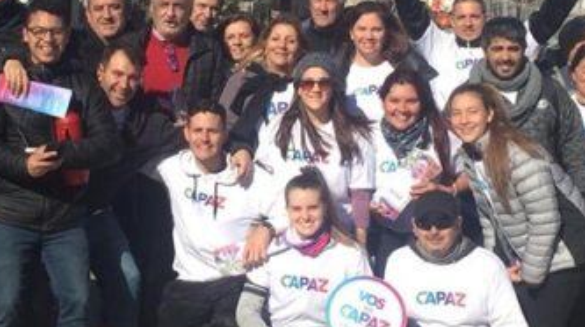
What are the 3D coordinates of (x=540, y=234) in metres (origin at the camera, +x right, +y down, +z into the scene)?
(1.07, 0.31, 4.73)

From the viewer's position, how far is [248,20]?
5.72 m

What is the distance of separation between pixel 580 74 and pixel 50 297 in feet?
9.26

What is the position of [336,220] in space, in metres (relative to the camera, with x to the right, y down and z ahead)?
(0.20, 0.27, 5.00)

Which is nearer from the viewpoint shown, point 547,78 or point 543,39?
point 547,78

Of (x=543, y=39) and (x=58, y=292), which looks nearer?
(x=58, y=292)

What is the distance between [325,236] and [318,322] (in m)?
0.38

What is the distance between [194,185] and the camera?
5117mm

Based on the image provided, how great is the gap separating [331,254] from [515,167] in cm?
89

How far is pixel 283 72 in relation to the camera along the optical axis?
5.46 metres

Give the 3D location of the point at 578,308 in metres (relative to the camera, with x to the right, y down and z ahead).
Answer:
(1.39, 0.71, 5.36)

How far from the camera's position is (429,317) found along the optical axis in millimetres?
4680

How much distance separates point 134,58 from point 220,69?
68 cm

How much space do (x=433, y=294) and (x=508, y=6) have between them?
1809cm

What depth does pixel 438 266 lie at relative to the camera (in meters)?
4.68

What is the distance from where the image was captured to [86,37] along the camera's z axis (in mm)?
5481

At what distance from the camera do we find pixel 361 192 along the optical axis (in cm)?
512

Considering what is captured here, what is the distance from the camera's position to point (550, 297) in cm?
485

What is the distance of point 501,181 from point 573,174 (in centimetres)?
52

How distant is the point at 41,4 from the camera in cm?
472
